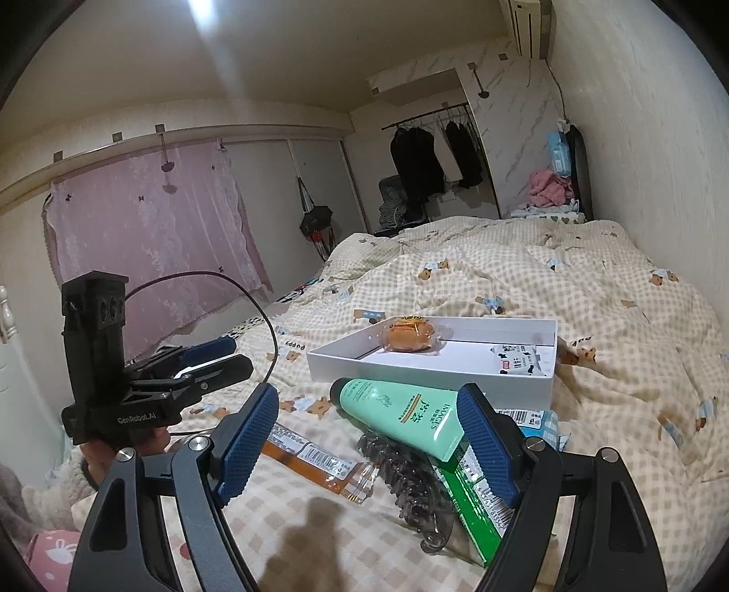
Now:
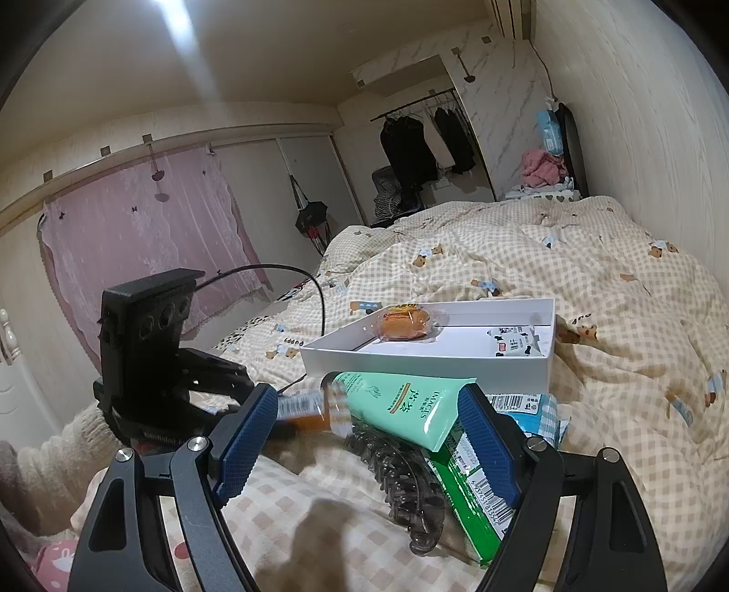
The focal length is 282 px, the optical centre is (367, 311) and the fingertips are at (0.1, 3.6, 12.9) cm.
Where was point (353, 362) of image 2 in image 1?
[358, 370]
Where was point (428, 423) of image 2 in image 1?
[438, 433]
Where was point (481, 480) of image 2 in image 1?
[487, 487]
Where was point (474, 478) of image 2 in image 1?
[480, 486]
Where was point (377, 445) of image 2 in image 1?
[388, 453]
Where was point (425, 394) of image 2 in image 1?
[436, 406]
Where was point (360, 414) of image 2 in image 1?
[370, 422]
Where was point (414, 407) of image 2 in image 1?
[425, 417]
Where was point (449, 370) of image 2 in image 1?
[454, 383]
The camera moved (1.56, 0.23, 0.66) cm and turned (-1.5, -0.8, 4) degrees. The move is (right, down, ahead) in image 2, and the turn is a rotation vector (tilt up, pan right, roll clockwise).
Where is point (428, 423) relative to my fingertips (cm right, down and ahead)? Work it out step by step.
Match in image 1: (438, 433)
Lens distortion: too large to triangulate
Estimated depth ≈ 15.5 cm
Right of the camera ≈ 3.6 cm
Down from the camera ≈ 6.7 cm
From the fingertips = (right, down, depth) − fingertips = (3.6, 6.7, 15.5) − (0.1, 3.6, 12.9) = (3.5, 3.1, 2.6) cm
Between the fingers? no
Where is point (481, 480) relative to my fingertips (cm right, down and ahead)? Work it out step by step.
Match in image 1: (487, 487)
Lens distortion: too large to triangulate
Estimated depth ≈ 11.5 cm
Right of the camera ≈ 5.8 cm
Down from the camera ≈ 8.5 cm
From the fingertips = (right, down, depth) − fingertips = (5.8, 8.5, 11.5) − (0.1, 3.6, 12.9) = (5.7, 4.9, -1.4) cm
Between the fingers? no
